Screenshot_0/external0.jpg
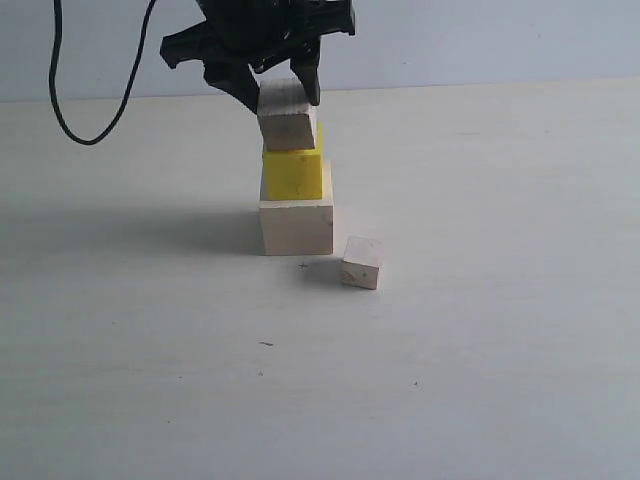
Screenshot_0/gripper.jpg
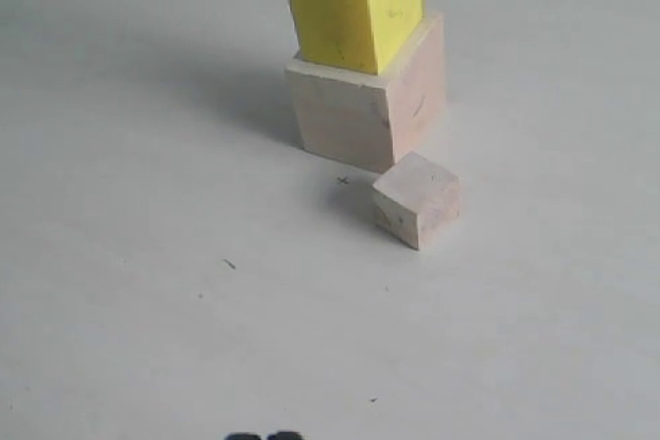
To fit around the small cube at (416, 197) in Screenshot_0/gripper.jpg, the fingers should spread 5.5 cm.
